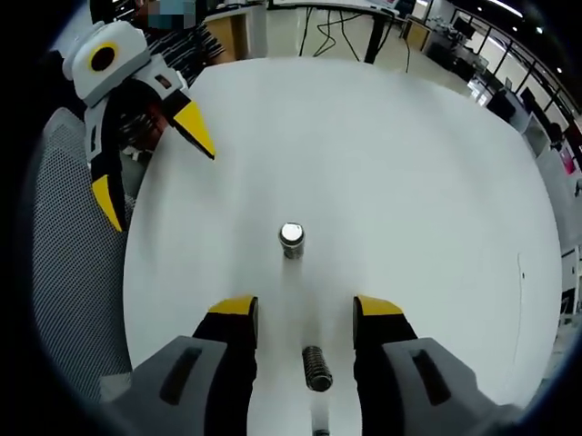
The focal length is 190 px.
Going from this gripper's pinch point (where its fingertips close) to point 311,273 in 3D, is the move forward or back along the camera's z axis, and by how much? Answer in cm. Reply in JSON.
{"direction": "forward", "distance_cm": 2.9}

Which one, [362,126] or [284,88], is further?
[284,88]

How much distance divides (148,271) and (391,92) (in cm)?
44.7

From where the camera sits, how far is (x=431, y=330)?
13.1 cm

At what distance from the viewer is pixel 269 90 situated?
25.3 centimetres

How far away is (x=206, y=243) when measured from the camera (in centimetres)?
16.1

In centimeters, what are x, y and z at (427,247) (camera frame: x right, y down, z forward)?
(13.3, 3.4, 16.4)

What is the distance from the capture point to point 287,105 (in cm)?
23.6

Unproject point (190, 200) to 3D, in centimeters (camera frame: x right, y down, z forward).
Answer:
(-11.3, -1.5, 17.8)

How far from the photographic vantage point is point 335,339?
0.13 m

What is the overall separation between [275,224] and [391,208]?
11.7 cm

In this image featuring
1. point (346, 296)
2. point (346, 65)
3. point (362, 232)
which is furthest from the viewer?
point (346, 65)

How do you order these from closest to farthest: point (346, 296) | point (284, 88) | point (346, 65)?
point (346, 296), point (284, 88), point (346, 65)

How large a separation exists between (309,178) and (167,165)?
17.7 cm

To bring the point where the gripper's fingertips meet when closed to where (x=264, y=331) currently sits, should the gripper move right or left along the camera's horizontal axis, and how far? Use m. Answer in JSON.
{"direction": "left", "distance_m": 0.032}

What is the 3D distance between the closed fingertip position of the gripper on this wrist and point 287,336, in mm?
40

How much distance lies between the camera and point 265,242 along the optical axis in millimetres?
164

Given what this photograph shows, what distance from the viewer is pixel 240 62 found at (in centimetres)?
30.4

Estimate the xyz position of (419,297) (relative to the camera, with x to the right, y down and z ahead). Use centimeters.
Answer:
(11.6, 7.9, 14.5)

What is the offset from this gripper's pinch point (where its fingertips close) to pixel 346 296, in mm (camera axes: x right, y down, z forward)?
(36, 7, 22)

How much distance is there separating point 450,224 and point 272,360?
0.23 meters

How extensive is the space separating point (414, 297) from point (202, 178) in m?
0.25

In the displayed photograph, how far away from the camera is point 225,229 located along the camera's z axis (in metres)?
0.17

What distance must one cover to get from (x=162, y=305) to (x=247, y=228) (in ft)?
0.39

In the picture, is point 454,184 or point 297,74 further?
point 297,74

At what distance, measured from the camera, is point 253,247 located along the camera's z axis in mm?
162

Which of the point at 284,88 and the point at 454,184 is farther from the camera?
the point at 284,88
